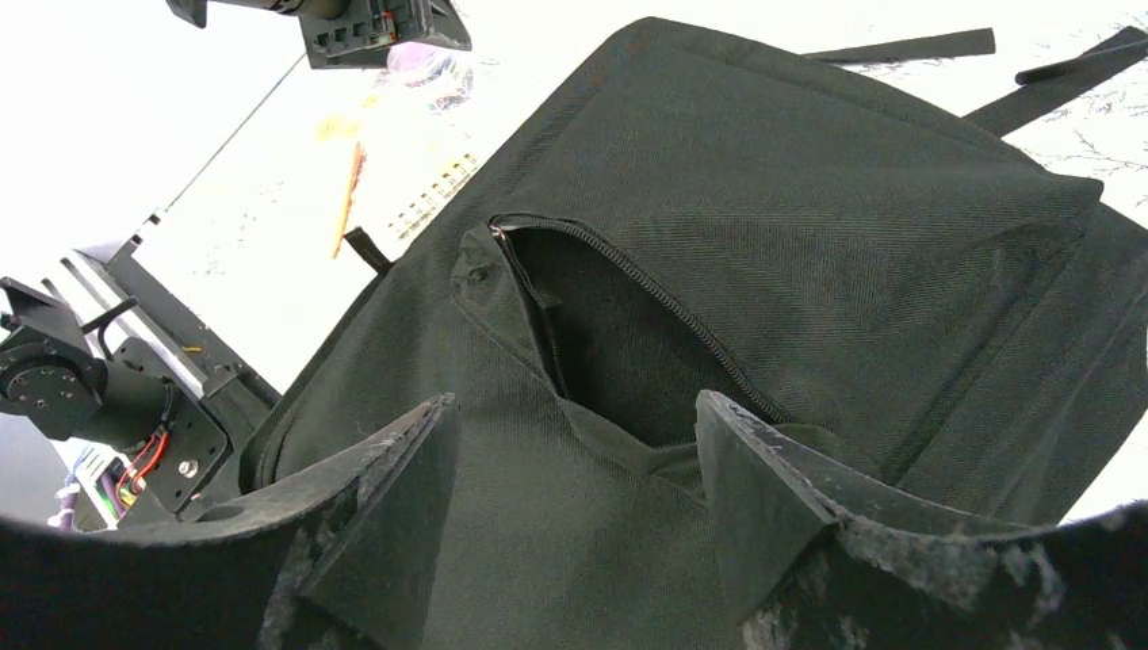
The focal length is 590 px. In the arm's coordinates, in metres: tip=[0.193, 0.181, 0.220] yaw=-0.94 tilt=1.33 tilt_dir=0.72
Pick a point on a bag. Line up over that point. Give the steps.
Bag: at (743, 229)
Going straight down, the gripper lands at: (664, 483)
Error right in the image ≈ 0.046 m
Error up in the image ≈ 0.093 m
Image right, in the arm's axes = (cos(yaw), sin(yaw)) = (cos(-0.94), sin(-0.94)) = (0.590, -0.808)
Image up, in the arm's axes = (-sin(yaw), cos(yaw)) = (0.808, 0.590)
Move = error right × image right + error up × image up = 0.046 × (0.590, -0.808) + 0.093 × (0.808, 0.590) = (0.102, 0.018) m
New position = tip + move = (0.193, 0.181) + (0.102, 0.018) = (0.295, 0.199) m
Distance to move = √(0.102² + 0.018²) = 0.104 m
Lined up before moving (within 0.02 m)? 0.104 ≥ 0.02, so no
